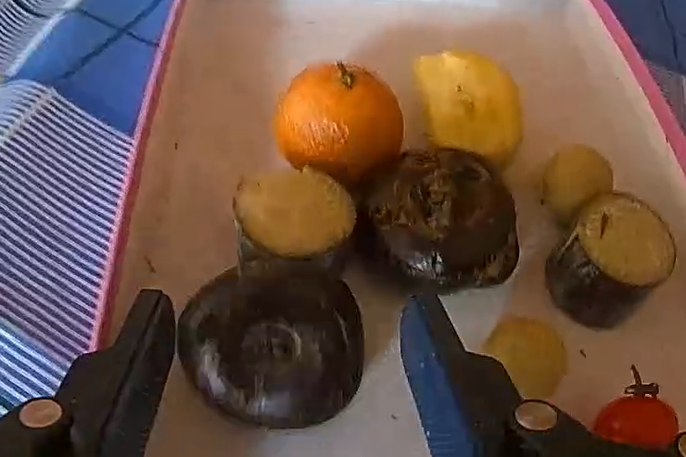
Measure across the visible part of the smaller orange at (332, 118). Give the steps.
Actual size ~ 4.1 cm
Edges: (278, 101), (402, 140)
Apparent size = sqrt((402 - 278)**2 + (140 - 101)**2) = 130 px
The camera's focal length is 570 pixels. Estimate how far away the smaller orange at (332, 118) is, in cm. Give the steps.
Distance from the camera = focal length * actual size / apparent size = 570 * 4.1 / 130 = 18.0 cm
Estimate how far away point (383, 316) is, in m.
0.161
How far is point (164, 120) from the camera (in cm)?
18.8
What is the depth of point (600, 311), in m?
0.150
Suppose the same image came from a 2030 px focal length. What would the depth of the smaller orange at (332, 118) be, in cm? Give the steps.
Distance from the camera = focal length * actual size / apparent size = 2030 * 4.1 / 130 = 64.0 cm
